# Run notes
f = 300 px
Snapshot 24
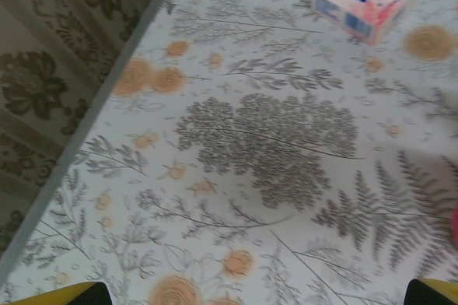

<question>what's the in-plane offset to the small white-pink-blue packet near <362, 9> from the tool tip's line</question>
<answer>9.2 cm to the right, 9.5 cm up</answer>
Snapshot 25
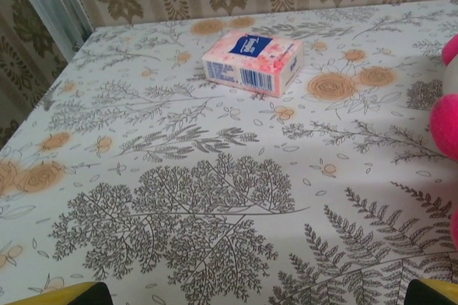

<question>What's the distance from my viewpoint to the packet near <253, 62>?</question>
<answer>24.5 cm</answer>
